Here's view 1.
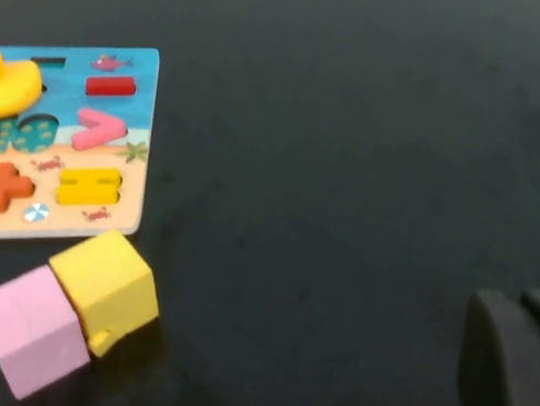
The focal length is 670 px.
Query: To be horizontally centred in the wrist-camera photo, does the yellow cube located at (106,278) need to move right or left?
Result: Right
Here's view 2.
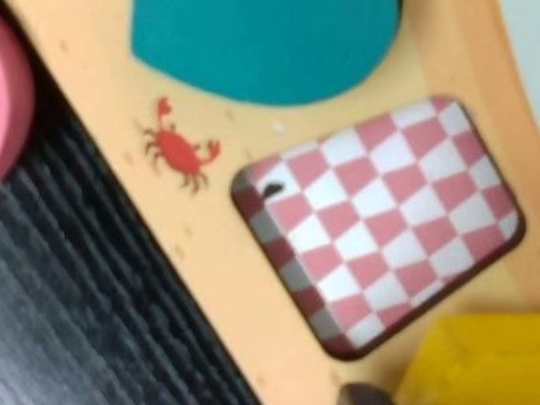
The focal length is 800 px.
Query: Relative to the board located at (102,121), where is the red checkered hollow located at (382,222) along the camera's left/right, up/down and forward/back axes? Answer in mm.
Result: Right by 41 millimeters / down by 15 millimeters / forward by 2 millimeters
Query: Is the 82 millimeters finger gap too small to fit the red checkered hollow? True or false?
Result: False
